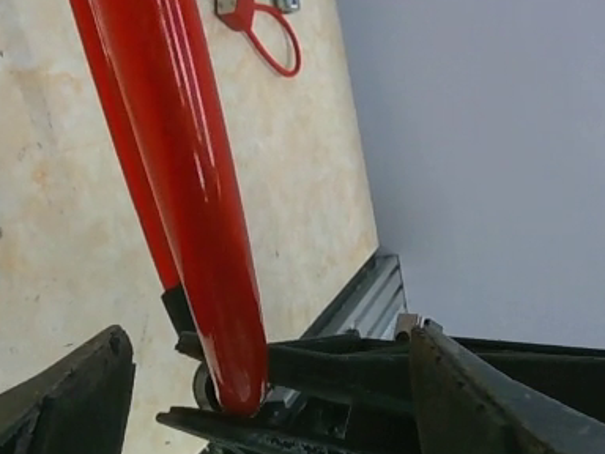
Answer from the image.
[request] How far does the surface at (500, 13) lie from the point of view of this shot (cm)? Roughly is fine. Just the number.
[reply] 73
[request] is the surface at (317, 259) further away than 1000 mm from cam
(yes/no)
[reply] no
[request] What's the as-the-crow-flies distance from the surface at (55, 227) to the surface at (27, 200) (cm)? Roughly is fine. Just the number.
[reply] 2
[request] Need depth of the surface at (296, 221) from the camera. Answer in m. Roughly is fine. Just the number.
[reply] 0.59
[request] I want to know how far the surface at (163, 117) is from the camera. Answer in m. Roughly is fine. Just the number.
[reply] 0.11
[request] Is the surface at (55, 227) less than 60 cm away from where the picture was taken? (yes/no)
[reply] yes
